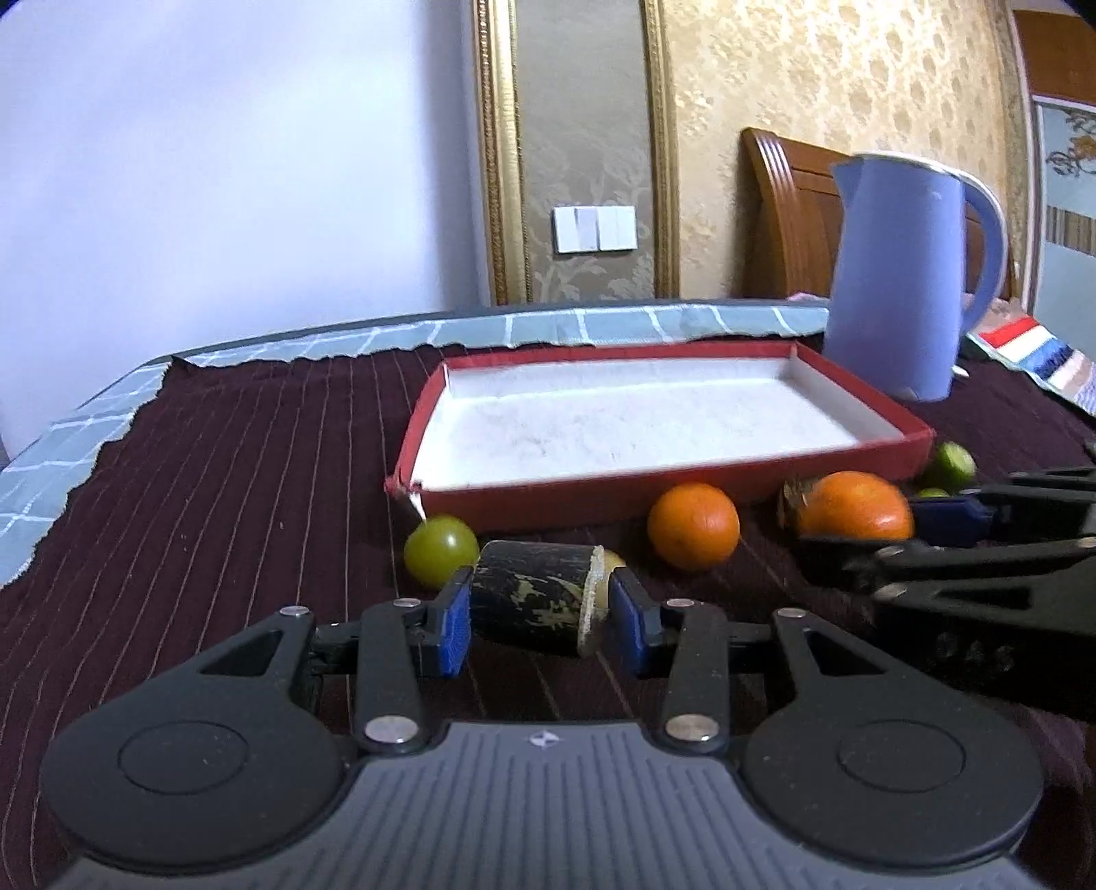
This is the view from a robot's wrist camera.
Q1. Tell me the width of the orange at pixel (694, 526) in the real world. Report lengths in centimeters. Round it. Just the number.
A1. 4

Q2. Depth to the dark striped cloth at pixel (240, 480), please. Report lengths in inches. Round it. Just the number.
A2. 13

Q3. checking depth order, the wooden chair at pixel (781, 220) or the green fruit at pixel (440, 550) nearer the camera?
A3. green fruit

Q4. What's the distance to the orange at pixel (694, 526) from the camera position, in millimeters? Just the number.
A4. 216

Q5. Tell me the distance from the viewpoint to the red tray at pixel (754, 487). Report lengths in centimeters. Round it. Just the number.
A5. 25

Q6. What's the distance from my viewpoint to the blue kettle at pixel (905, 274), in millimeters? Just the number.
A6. 356

